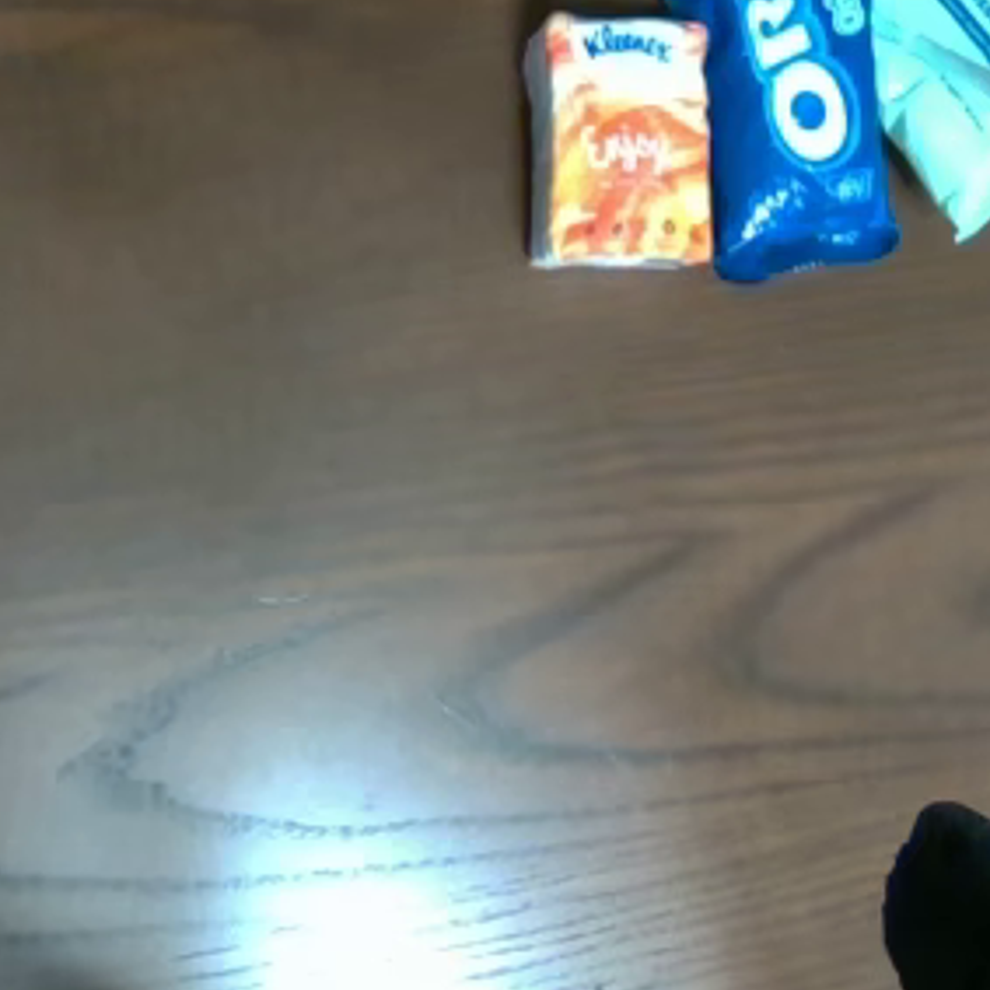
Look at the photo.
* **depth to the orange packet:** 333 millimetres
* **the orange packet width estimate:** 54 millimetres
